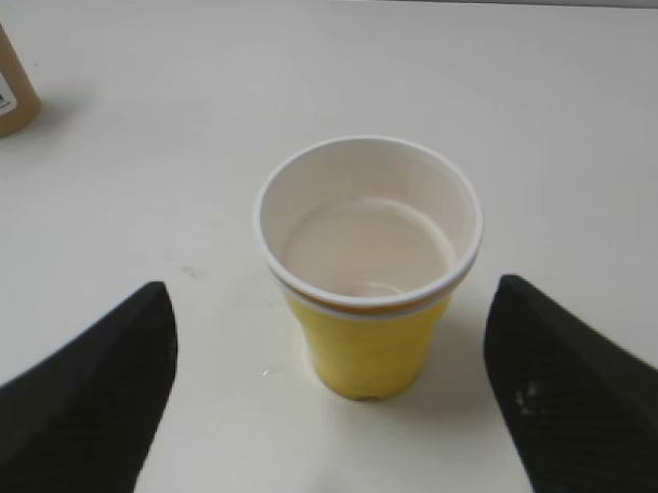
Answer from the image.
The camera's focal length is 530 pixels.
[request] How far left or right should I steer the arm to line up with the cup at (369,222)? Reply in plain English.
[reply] About 15 mm to the right.
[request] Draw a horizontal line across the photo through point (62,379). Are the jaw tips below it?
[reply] No.
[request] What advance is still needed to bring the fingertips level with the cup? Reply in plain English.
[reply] Roughly 83 mm ahead of the tips.
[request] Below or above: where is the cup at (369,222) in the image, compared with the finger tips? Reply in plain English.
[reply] In the image, the cup at (369,222) is above the finger tips.
